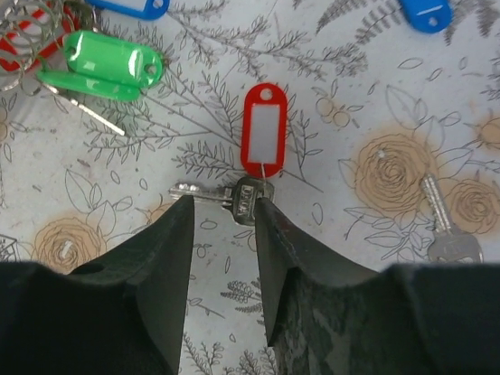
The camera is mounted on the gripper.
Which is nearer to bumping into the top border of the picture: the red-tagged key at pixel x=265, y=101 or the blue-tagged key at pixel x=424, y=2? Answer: the blue-tagged key
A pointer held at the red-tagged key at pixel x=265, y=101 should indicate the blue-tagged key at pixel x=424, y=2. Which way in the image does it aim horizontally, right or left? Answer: right
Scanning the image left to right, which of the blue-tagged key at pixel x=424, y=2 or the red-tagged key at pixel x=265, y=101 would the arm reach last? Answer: the blue-tagged key
